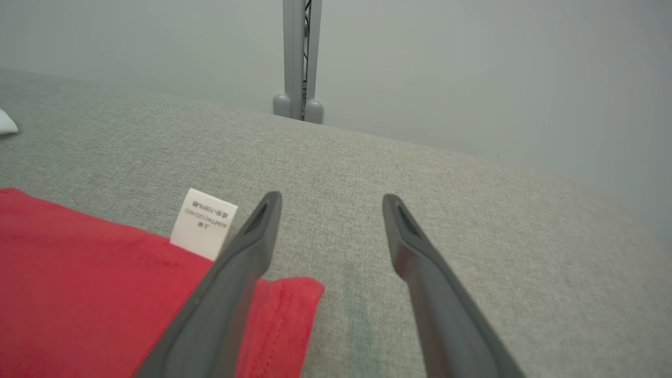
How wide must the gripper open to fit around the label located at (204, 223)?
2.7cm.

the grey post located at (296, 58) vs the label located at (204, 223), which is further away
The grey post.

